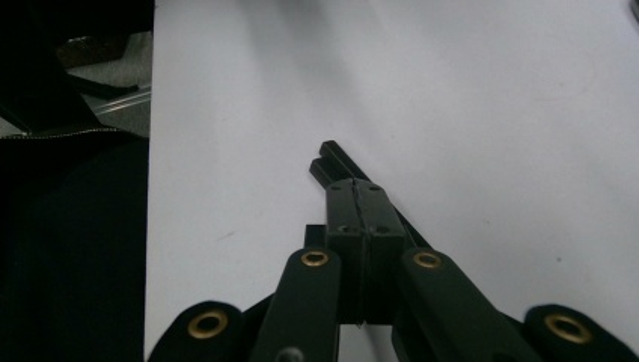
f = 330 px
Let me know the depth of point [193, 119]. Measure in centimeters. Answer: Estimated at 15.5 centimeters.
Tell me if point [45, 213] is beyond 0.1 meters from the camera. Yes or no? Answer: Yes
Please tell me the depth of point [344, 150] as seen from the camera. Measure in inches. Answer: Around 5.2 inches.
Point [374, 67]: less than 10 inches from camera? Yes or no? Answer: Yes
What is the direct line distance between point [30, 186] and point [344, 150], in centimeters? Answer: Looks like 25.8 centimeters.
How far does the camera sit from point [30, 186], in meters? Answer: Around 0.247 meters.
